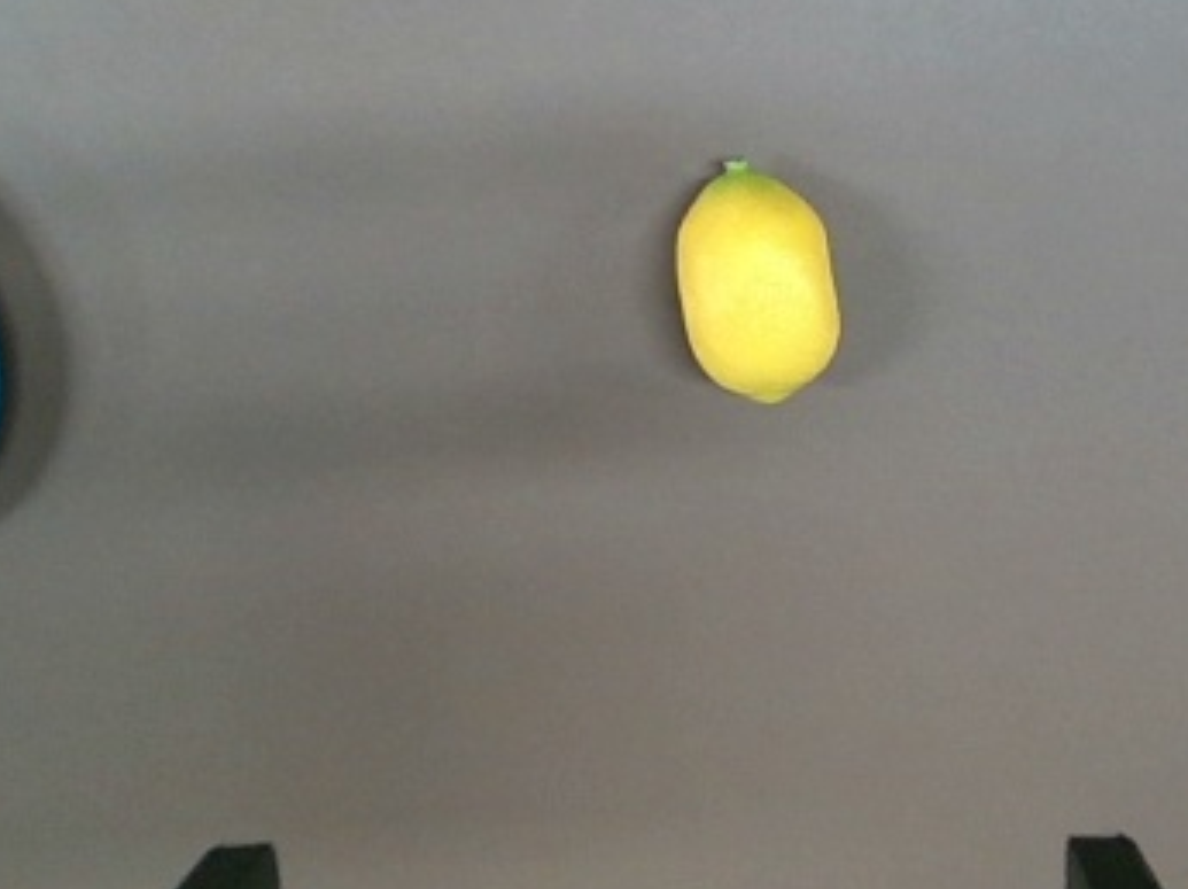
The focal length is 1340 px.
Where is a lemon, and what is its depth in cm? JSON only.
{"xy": [762, 315], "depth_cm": 48.5}
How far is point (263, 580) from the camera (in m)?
0.578
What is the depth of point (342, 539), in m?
0.572
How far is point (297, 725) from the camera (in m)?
0.598
